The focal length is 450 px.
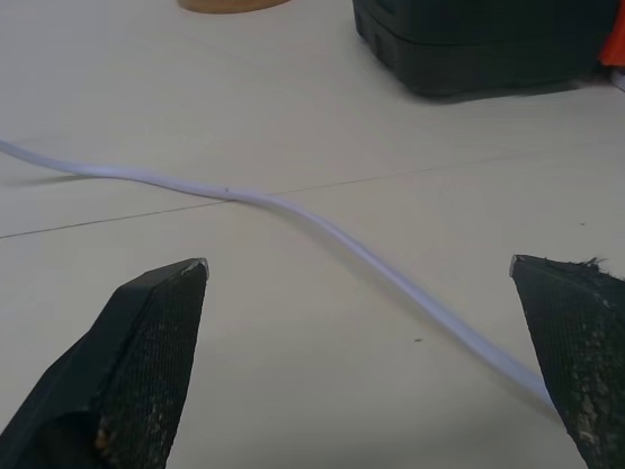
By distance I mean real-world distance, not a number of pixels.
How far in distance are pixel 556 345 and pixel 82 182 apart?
0.803 feet

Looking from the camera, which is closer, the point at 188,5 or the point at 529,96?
the point at 529,96

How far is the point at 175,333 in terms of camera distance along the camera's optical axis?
3.24 inches

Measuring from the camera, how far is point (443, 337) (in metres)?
0.151

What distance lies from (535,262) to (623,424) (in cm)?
3.6

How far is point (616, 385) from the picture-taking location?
0.066 m

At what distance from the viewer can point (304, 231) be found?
7.89 inches

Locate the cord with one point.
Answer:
(336,236)

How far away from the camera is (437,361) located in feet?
0.471

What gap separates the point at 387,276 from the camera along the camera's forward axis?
0.170 m

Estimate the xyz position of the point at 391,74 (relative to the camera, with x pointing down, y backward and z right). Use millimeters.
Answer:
(-113, -311, 56)

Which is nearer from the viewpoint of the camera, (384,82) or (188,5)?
(384,82)

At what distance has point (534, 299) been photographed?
0.091 meters

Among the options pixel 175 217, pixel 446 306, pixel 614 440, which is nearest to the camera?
pixel 614 440

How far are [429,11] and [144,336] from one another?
0.789 ft

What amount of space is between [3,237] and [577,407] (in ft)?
0.826

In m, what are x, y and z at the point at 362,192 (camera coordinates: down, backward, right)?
(-0.021, -0.218, 0.024)

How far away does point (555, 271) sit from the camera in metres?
0.084
